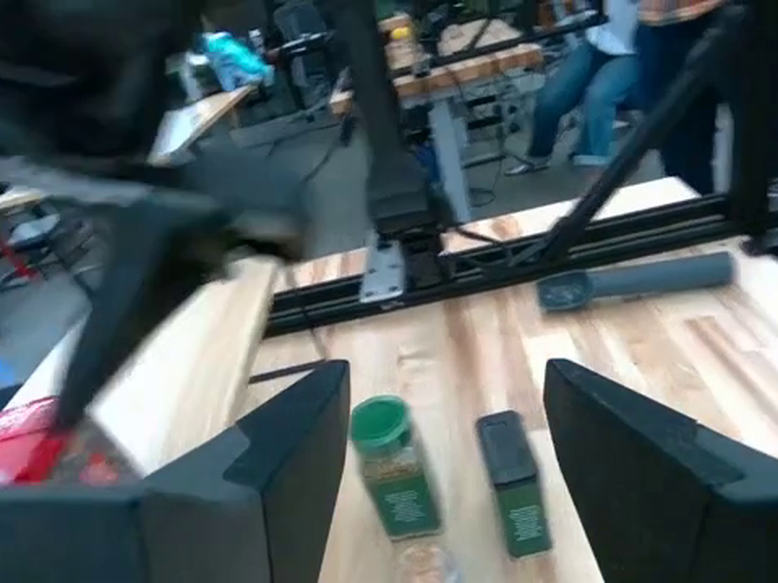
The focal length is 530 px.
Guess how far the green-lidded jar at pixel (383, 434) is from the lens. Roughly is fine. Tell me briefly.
Depth: 34 cm.
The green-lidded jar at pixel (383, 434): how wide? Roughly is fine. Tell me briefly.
Looks like 4 cm.
